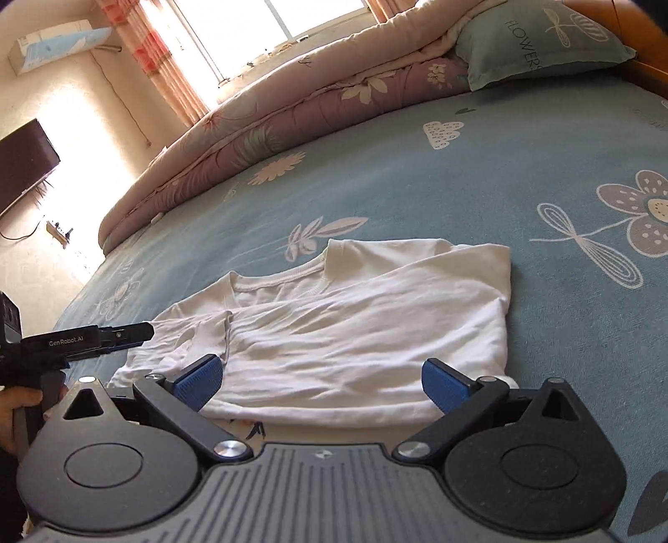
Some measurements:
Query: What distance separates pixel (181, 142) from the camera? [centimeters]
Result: 86.0 cm
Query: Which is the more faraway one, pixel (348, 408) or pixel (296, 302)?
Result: pixel (296, 302)
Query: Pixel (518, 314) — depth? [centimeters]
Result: 18.2 cm
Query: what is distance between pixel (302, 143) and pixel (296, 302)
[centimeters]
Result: 62.9 cm
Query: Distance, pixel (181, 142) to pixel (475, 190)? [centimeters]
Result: 91.8 cm
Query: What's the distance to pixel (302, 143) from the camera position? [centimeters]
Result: 77.0 cm
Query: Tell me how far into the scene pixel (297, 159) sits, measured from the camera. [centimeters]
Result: 66.4 cm
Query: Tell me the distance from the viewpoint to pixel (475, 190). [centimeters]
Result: 29.5 cm
